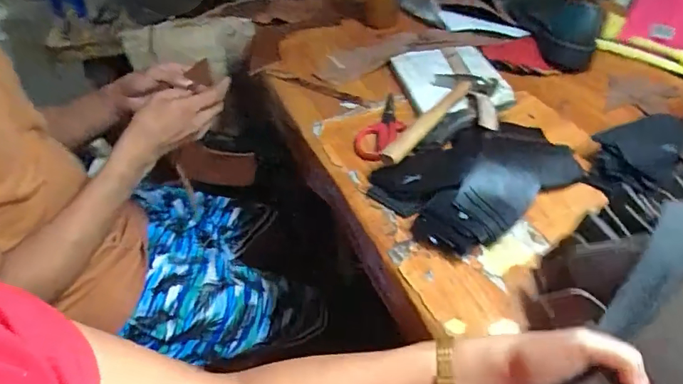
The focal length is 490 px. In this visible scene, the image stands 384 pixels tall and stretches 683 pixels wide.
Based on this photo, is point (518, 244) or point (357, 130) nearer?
point (518, 244)

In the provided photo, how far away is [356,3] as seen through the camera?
1.195 metres

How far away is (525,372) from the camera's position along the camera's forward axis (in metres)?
0.345

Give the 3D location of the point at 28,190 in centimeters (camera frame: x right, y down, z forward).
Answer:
(-39.3, -0.2, 65.1)

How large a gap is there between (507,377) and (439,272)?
0.153m

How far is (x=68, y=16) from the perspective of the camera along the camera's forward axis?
1179 millimetres

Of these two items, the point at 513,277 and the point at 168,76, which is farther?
the point at 168,76

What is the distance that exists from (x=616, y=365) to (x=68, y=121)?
0.884m

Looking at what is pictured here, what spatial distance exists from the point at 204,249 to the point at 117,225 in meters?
0.143

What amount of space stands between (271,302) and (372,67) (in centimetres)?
45.2

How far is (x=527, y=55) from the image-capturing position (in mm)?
843

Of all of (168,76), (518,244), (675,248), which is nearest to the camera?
(675,248)

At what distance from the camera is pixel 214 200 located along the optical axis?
105.6 cm

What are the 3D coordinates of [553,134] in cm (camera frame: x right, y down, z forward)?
(30.9, -8.4, 68.4)

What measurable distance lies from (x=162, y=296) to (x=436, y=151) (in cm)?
46.9

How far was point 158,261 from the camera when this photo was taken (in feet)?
2.668

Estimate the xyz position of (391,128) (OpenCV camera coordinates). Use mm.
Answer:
(73, -93, 704)

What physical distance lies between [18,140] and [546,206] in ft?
2.248

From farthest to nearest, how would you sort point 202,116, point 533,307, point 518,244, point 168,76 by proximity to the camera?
point 168,76 > point 202,116 > point 518,244 > point 533,307

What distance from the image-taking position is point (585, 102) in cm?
78.7

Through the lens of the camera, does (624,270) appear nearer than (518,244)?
Yes

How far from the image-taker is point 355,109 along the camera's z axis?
0.777 metres

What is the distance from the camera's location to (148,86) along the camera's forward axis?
84.0 centimetres
